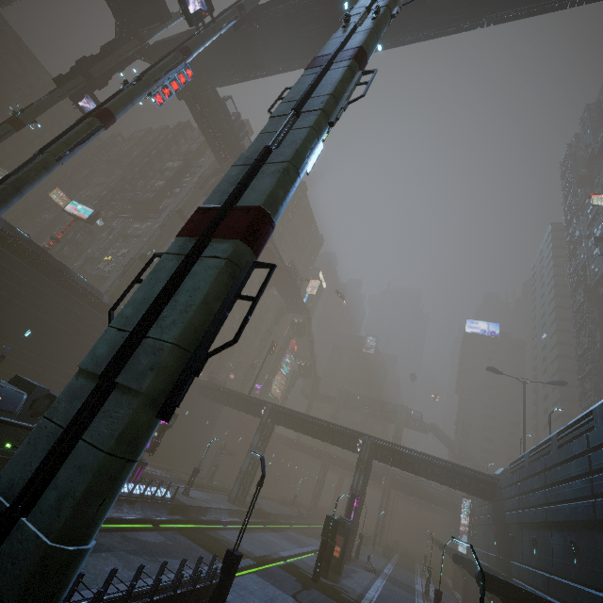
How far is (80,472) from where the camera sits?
14.5 feet

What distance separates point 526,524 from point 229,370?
60.4 metres

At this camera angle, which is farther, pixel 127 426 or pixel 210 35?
pixel 210 35

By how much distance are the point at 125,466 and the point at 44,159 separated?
1819cm

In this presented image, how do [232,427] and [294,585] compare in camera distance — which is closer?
[294,585]

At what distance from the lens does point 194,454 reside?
47.7 metres

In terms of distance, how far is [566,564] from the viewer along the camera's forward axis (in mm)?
14656

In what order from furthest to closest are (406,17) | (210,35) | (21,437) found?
(406,17) > (210,35) > (21,437)

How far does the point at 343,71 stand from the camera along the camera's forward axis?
10.3m

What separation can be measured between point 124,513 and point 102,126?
2439cm

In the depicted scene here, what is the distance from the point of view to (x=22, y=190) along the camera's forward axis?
1494 cm

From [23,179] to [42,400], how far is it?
10.8 metres

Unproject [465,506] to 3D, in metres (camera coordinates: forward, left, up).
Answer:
(47.06, -25.66, -31.99)

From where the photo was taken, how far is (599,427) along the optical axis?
43.2 feet

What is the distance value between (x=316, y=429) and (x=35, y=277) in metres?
32.8

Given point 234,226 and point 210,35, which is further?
point 210,35

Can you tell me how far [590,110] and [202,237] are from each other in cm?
8750

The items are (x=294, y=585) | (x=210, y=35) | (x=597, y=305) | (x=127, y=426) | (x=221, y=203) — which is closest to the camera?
(x=127, y=426)

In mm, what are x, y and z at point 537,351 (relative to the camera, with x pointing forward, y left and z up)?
(73562, -57586, -12299)

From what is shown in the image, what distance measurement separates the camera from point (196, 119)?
140 feet

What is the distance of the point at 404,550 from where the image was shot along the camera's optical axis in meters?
71.0

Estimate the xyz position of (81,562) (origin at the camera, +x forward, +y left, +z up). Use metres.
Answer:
(4.15, 3.03, -3.58)

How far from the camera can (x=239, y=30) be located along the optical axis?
104 ft
